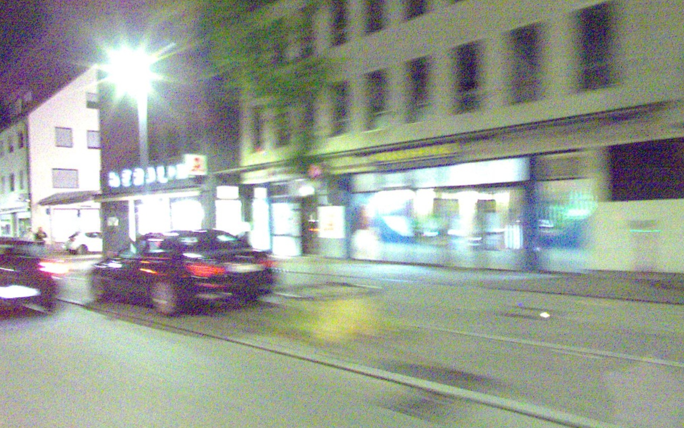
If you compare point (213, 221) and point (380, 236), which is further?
point (213, 221)

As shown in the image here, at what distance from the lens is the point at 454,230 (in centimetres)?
1535

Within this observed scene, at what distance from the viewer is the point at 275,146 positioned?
68.4 ft

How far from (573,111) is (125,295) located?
1025 centimetres

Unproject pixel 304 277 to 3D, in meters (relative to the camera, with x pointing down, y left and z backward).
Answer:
(1.71, 1.00, -14.34)

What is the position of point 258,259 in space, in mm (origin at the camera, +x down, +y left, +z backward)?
(740, 1390, -8867)

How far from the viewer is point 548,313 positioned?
759 centimetres

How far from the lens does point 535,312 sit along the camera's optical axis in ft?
25.2

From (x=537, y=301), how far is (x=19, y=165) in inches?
1661

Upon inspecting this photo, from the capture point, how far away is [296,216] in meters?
20.1

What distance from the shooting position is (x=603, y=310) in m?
7.54

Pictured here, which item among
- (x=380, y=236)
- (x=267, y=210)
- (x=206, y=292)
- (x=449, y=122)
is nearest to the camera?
(x=206, y=292)

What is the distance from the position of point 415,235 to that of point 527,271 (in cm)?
399

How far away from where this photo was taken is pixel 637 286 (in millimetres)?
9848

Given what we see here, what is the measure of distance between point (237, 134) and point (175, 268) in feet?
47.9

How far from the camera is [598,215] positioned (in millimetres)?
11109

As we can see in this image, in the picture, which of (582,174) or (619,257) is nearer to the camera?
(619,257)

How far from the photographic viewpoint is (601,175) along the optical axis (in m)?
11.1

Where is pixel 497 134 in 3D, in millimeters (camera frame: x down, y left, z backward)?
(-1754, -3535, -11462)

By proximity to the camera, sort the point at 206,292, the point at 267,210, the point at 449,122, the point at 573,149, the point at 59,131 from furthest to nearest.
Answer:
1. the point at 59,131
2. the point at 267,210
3. the point at 449,122
4. the point at 573,149
5. the point at 206,292

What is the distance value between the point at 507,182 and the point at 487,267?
2.28 meters

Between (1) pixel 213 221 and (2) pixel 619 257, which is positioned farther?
(1) pixel 213 221

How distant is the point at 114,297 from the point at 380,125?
958cm
